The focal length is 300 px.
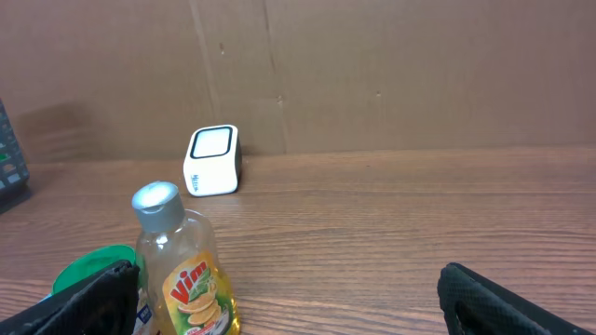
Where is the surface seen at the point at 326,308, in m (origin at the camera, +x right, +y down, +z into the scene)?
(0.031, 0.140, 0.297)

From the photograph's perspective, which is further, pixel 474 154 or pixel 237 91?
pixel 237 91

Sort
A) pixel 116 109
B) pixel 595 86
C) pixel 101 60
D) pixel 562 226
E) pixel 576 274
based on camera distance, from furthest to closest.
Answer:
pixel 116 109 → pixel 101 60 → pixel 595 86 → pixel 562 226 → pixel 576 274

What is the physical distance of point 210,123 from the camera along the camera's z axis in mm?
661

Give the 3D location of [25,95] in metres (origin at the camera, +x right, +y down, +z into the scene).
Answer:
(-0.655, -0.172, 0.726)

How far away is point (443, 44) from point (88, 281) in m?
0.576

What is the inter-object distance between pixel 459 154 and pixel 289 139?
330 millimetres

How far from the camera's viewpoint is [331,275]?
33.4 centimetres

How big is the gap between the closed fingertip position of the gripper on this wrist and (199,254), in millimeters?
152

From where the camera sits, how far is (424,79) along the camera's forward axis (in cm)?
53.7

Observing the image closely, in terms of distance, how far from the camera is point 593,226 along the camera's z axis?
0.351m

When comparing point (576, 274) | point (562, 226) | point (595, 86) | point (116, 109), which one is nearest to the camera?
point (576, 274)

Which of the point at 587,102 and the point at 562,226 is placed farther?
the point at 587,102

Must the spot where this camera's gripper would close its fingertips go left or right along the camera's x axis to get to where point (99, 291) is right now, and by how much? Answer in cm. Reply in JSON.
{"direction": "left", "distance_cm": 4.9}

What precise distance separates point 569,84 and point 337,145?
1.313 feet

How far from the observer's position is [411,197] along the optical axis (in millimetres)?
450

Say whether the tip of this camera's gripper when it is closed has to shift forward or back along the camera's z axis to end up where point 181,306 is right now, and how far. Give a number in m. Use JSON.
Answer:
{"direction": "forward", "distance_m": 0.133}

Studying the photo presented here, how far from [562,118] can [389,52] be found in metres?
0.322

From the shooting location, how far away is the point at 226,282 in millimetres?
269

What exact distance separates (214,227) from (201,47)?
1.181 feet

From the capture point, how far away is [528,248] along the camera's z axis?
1.090ft

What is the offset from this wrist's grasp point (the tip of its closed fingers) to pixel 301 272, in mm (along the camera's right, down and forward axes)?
(7, 86, 249)

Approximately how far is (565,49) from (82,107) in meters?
0.965

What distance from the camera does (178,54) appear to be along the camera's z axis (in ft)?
1.984

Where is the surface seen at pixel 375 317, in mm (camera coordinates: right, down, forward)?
(75, 142, 281)

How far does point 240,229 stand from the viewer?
0.431m
